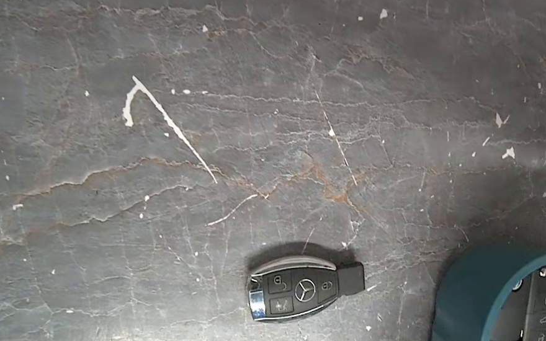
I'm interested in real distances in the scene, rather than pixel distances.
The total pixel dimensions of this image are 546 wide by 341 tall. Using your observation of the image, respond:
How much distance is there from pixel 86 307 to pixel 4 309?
0.128ft

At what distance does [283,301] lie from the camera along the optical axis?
0.803 feet

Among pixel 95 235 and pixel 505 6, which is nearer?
pixel 95 235

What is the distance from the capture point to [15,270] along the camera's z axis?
0.229 meters

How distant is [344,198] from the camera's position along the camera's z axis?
0.265 metres

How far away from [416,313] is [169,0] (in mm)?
244

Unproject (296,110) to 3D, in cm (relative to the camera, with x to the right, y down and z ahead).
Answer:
(1.5, -3.4, 25.5)

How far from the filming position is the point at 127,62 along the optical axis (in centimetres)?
23.4

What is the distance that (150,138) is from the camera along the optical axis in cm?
23.8

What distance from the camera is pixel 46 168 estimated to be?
0.750ft

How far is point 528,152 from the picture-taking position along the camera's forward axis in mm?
295

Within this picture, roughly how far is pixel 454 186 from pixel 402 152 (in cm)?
4.8

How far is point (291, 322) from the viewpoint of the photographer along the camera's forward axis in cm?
25.2

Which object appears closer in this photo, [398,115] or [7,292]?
[7,292]

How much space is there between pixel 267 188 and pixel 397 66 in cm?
11.3

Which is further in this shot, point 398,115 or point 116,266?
point 398,115

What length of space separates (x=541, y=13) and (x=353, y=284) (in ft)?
0.743

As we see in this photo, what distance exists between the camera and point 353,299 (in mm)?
271

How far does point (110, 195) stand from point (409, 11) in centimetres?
21.0

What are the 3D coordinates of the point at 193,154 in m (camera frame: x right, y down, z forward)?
(-0.044, -0.008, 0.244)

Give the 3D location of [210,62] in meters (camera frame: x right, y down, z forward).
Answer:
(-0.034, -0.057, 0.242)
